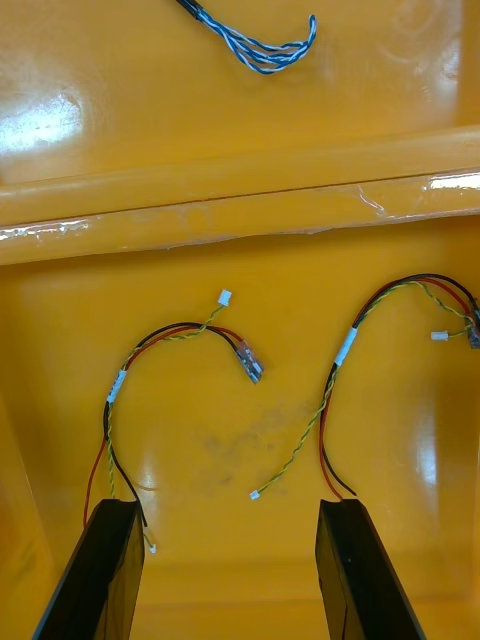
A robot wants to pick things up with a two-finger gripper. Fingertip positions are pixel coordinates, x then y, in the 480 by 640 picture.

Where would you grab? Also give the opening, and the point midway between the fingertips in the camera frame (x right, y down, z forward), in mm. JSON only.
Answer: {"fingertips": [[232, 381], [276, 349]], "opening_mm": 33, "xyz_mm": [13, 27, 236]}

